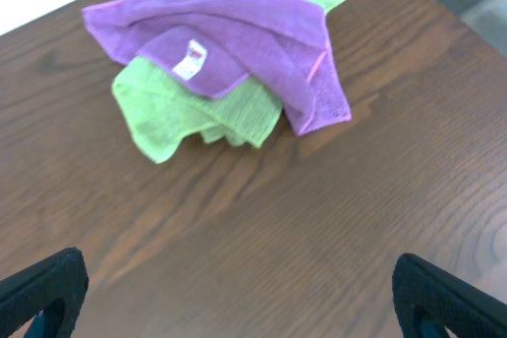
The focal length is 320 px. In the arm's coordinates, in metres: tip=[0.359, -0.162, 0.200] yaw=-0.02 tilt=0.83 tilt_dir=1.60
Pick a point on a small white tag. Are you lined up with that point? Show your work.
Small white tag: at (189, 59)
Spot straight below the gripper: (250, 287)
Gap right in the image ≈ -0.058 m
Gap up in the image ≈ 0.207 m
Image right, in the arm's axes = (cos(yaw), sin(yaw)) = (cos(-0.02), sin(-0.02)) = (1.000, -0.020)
Image up, in the arm's axes = (-sin(yaw), cos(yaw)) = (0.020, 1.000)
Move = gap right × image right + gap up × image up = -0.058 × (1.000, -0.020) + 0.207 × (0.020, 1.000) = (-0.054, 0.208) m
New position = tip + move = (0.359, -0.162) + (-0.054, 0.208) = (0.305, 0.046) m
Length of the move = √((-0.054)² + 0.208²) = 0.215 m
Lined up (within 0.02 m)? 0.215 ≥ 0.02, so no
